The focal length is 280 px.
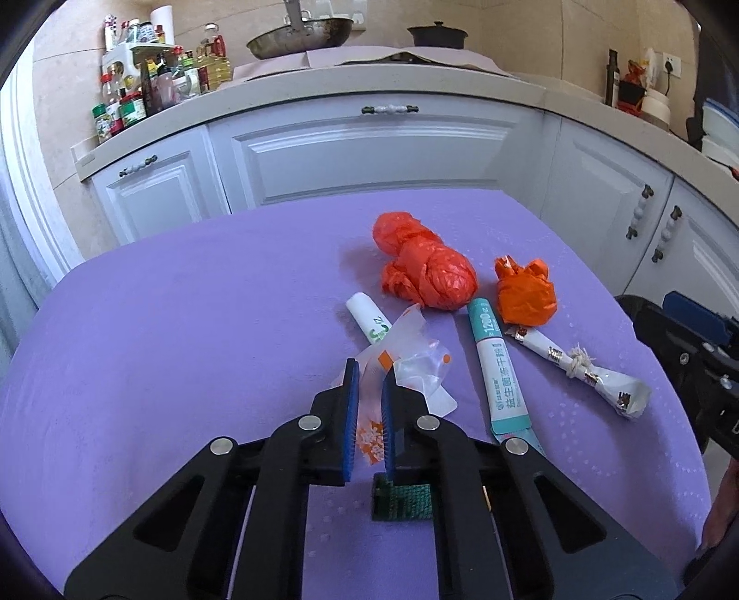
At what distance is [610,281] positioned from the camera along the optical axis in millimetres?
457

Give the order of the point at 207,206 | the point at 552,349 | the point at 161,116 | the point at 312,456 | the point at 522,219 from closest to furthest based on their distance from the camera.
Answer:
the point at 312,456
the point at 552,349
the point at 522,219
the point at 161,116
the point at 207,206

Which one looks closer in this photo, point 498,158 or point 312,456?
point 312,456

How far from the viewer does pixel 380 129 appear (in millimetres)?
536

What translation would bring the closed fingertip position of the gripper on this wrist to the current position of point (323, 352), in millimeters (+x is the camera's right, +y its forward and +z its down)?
(-29, 43, -1)

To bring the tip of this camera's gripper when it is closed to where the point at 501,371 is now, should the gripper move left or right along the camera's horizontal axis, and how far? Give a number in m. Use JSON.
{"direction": "right", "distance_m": 0.074}

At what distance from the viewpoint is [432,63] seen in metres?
0.458

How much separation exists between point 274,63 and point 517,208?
655 millimetres

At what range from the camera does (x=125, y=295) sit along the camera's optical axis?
22.2 cm

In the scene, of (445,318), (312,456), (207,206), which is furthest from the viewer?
(207,206)

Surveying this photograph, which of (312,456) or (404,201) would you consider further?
(404,201)

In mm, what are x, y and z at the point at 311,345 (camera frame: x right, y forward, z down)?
(-38, 178, 30)

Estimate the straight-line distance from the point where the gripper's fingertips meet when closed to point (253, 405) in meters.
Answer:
0.074

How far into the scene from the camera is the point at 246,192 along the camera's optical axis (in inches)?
23.25

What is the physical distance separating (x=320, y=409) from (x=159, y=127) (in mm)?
681

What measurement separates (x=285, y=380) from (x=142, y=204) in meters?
0.694

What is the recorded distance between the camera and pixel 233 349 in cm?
17.6

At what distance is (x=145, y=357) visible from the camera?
0.550 ft

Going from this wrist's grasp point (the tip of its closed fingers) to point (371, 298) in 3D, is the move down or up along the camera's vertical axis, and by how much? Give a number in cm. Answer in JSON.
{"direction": "up", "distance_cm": 3.5}

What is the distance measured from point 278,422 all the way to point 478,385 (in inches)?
4.50

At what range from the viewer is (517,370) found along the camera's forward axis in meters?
0.155

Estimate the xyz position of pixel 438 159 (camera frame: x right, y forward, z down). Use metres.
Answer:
(0.159, 0.603, -0.326)

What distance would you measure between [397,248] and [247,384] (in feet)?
0.441

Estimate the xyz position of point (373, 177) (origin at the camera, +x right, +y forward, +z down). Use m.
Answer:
(0.005, 0.617, -0.278)

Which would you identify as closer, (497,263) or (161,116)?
(497,263)

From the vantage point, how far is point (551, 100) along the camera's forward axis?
0.458 m

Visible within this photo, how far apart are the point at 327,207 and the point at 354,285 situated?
143 millimetres
